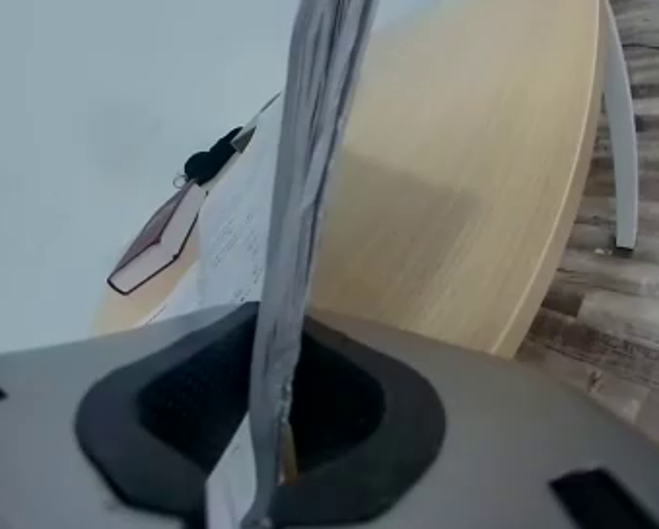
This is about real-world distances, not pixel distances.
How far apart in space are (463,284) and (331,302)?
7.5 centimetres

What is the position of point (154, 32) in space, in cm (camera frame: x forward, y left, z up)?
(64.5, 56.7, 73.6)

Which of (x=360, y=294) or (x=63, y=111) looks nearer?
(x=360, y=294)

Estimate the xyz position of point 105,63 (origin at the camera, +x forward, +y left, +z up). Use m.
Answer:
(0.606, 0.705, 0.597)

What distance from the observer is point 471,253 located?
0.475 feet

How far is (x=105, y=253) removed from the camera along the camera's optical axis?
827 mm

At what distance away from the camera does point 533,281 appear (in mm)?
119

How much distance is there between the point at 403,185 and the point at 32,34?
1174mm

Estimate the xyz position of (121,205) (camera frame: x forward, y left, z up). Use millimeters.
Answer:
(802, 674, 157)

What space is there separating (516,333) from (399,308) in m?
0.055

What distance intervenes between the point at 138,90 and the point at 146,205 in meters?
0.391

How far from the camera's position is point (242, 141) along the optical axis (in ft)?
1.731

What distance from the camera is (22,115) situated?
52.5 cm

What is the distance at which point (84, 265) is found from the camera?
800 mm

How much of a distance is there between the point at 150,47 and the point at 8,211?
73.5 cm

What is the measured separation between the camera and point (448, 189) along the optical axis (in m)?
0.177

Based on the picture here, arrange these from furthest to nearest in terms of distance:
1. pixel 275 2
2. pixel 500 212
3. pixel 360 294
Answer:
pixel 275 2 > pixel 360 294 > pixel 500 212

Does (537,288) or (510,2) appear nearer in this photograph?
(537,288)

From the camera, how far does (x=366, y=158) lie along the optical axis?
0.861ft

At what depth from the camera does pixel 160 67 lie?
703mm

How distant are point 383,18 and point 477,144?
1405 mm

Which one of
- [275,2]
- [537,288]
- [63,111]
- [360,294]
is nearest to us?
[537,288]

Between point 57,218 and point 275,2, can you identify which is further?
point 275,2
